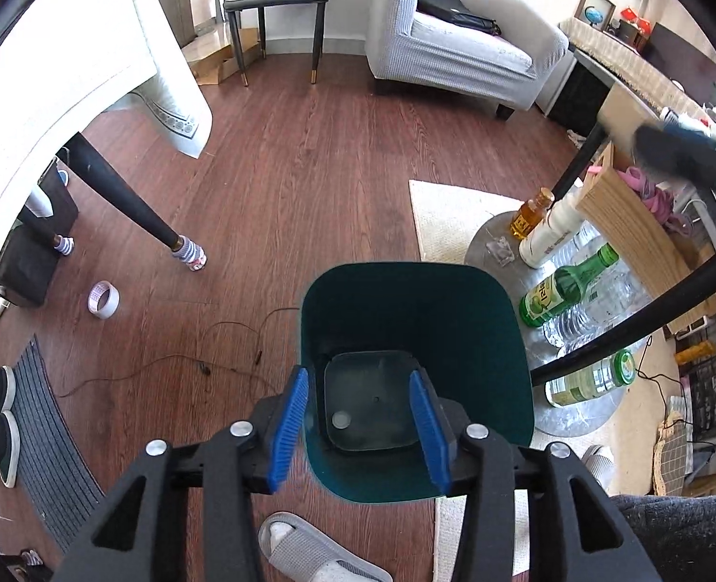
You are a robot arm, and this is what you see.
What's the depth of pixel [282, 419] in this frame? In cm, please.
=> That's 7.9 centimetres.
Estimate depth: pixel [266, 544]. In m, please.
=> It's about 0.344 metres away.
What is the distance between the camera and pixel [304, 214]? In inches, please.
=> Close to 26.3 inches.
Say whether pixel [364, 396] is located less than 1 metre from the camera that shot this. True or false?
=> True.
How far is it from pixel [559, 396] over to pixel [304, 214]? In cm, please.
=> About 64.2 centimetres.
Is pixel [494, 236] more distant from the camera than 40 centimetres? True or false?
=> True.
